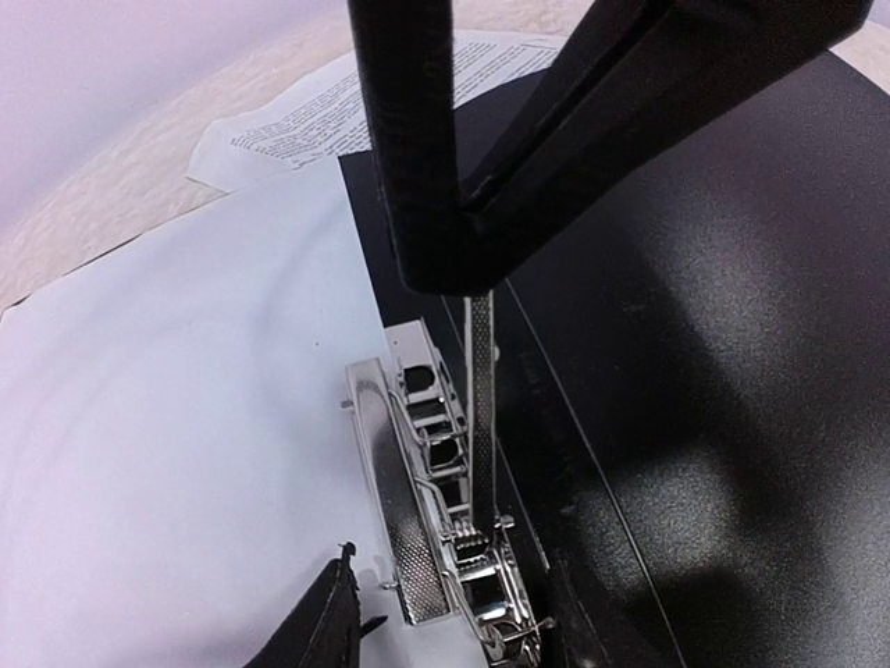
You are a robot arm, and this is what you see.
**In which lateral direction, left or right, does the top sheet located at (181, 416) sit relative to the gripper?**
left

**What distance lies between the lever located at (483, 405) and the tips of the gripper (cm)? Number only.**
3.7

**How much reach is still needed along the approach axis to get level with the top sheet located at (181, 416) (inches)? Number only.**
2.2

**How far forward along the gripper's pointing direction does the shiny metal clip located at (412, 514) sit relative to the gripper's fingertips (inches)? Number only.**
0.6

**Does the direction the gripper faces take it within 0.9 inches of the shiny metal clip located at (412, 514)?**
Yes.

